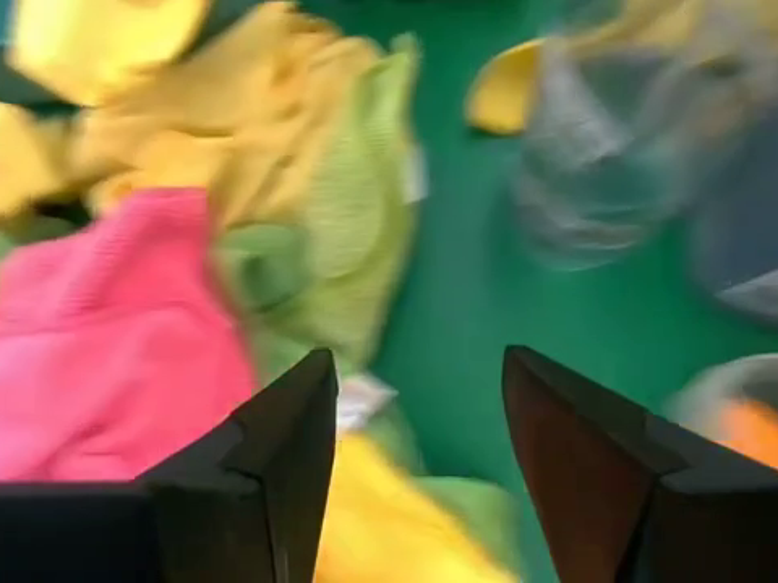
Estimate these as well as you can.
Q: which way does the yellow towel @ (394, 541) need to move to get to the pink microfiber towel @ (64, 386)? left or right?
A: left
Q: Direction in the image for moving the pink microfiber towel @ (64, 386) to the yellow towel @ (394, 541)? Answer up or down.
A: down
